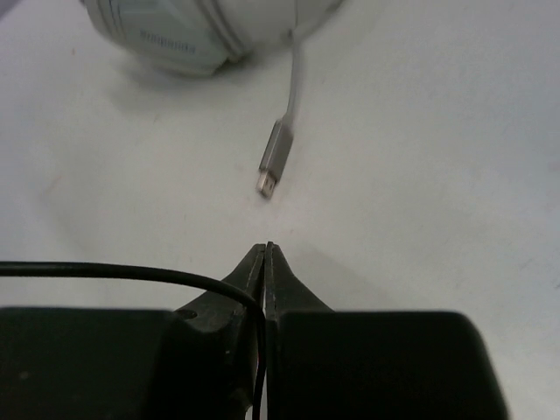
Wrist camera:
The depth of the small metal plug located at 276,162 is 209 mm.
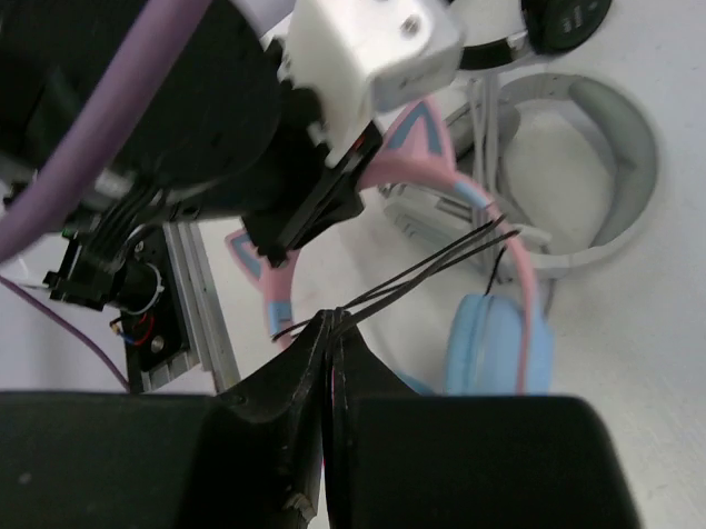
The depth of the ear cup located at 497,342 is 230 mm.
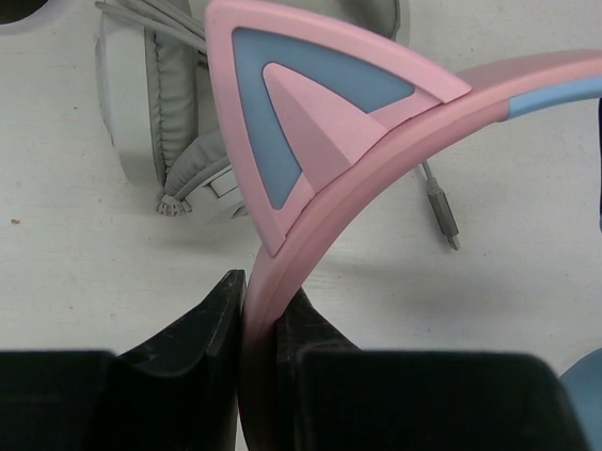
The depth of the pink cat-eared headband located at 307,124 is 87 mm.
